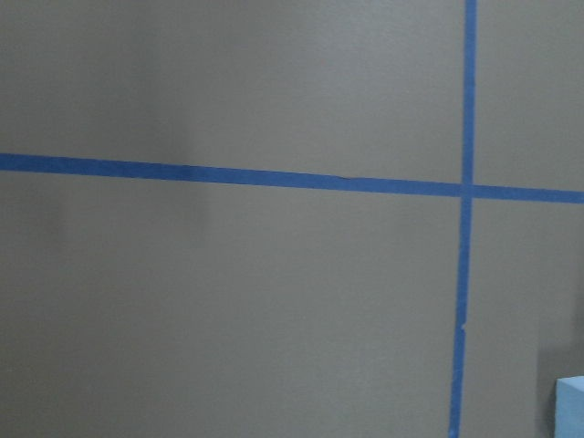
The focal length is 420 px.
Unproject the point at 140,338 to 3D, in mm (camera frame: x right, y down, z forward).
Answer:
(-97, 76, 273)

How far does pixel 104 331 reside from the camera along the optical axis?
268 millimetres

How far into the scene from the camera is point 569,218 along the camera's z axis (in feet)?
1.14

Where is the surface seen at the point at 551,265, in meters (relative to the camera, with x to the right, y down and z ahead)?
(0.211, 0.036, 0.344)

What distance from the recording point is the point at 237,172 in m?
0.28

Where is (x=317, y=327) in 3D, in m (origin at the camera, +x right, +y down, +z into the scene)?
(0.018, 0.075, 0.301)

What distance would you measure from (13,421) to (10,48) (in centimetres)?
22.5

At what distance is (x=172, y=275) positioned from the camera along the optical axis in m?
0.28

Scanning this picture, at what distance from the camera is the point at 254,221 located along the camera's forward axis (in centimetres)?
28.7

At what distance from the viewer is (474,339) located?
0.33 metres

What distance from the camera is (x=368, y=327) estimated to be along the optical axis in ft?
1.02

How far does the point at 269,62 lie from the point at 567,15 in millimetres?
250

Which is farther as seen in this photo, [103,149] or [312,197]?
[312,197]

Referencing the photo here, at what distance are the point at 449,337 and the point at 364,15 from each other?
247 millimetres

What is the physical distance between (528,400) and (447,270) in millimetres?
134

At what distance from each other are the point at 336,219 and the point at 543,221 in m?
0.18

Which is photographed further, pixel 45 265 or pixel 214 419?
pixel 214 419

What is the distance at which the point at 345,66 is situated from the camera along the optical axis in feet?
0.98

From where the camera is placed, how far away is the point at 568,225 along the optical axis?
34.6 centimetres

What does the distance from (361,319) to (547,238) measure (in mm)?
170
